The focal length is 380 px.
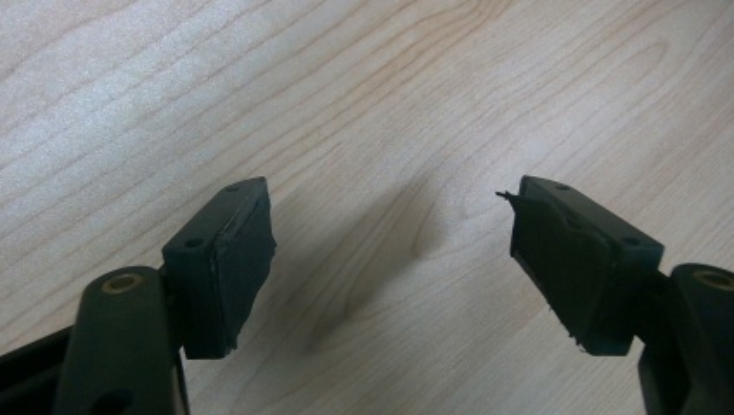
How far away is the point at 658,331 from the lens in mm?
65

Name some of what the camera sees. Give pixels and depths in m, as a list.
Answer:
- pale wood-grain counter [364,95]: 0.118 m

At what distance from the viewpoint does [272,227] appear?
11.4 cm

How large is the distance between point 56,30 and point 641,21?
19.1cm

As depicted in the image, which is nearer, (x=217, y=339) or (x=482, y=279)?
(x=217, y=339)

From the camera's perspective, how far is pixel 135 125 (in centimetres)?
10.5

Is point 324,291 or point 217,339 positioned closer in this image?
point 217,339

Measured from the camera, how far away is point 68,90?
10.1cm

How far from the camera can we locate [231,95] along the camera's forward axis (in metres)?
0.110

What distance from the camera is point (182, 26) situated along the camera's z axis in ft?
0.349

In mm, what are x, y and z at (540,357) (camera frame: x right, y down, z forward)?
(63, 54, 135)

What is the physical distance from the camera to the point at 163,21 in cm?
10.5

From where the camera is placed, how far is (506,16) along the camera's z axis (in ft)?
0.418

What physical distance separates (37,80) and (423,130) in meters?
0.109

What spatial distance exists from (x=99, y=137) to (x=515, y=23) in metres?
0.135

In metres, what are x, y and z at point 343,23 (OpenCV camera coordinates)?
(-0.007, -0.057, 0.116)

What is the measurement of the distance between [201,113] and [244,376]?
0.080m
